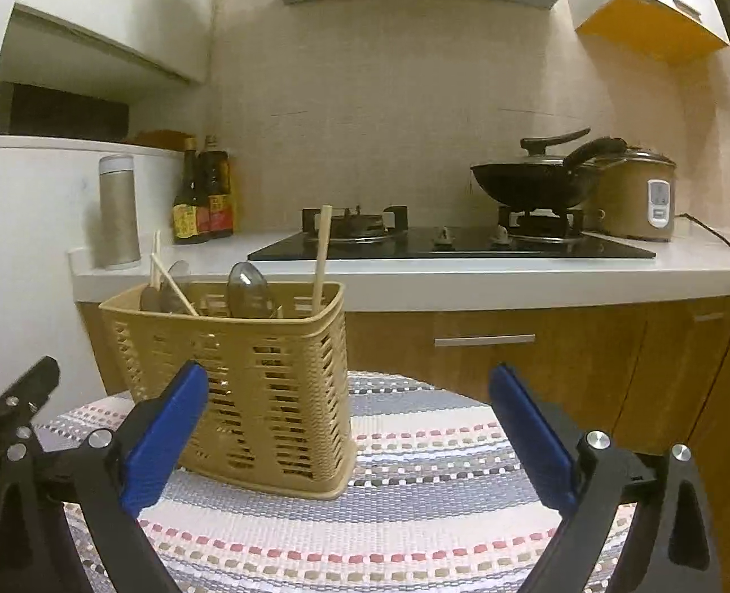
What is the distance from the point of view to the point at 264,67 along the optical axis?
0.86 m

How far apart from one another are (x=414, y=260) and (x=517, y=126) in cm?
68.7

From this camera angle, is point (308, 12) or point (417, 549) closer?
point (417, 549)

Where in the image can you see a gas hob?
[448, 238]

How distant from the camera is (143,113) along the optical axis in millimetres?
869

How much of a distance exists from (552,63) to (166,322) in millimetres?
1180

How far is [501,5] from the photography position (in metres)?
0.73

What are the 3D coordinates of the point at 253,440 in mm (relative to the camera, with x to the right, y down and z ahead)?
(-72, 95, 206)

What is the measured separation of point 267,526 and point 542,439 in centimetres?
17.8

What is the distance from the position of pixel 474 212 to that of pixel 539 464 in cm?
96.9

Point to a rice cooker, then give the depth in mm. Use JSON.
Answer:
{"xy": [634, 199], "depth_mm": 686}

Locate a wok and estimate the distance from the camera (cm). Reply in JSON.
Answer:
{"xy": [532, 182], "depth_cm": 62.0}

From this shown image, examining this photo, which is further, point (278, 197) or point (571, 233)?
point (278, 197)

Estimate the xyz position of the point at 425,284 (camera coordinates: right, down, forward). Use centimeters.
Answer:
(7.5, -1.4, 43.0)

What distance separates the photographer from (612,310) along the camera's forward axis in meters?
0.47

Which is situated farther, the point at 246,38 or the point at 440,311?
the point at 246,38

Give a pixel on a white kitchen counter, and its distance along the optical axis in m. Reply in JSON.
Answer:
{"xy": [465, 277], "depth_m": 0.425}

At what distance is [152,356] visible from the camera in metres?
0.20

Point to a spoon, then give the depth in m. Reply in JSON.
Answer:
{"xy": [248, 289], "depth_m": 0.214}

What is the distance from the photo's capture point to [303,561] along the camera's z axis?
150 millimetres

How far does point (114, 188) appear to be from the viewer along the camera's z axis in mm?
475

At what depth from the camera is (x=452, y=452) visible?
239 mm
